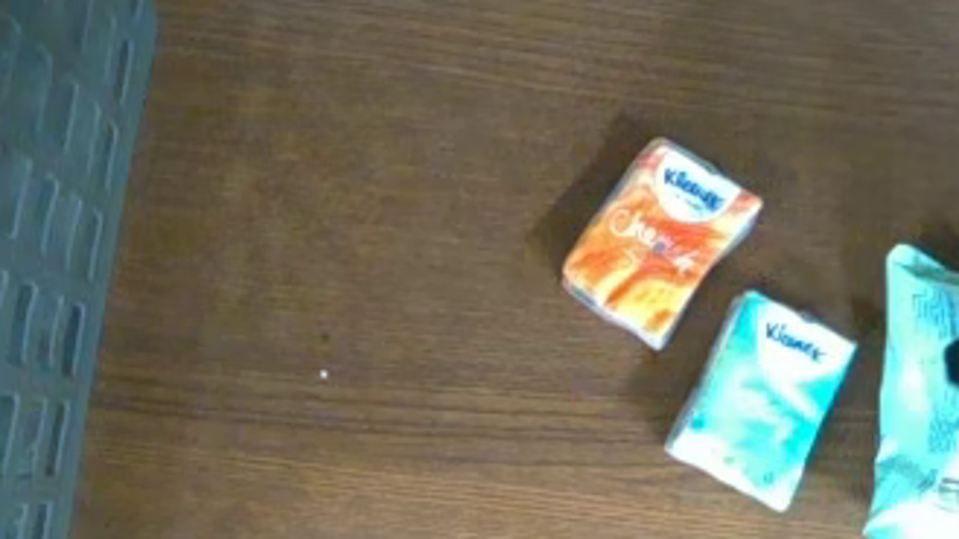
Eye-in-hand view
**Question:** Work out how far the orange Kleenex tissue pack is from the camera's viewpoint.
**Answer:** approx. 39.8 cm

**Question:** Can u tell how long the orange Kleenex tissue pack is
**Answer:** approx. 7.8 cm

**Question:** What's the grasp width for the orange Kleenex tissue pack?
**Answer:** approx. 5.0 cm

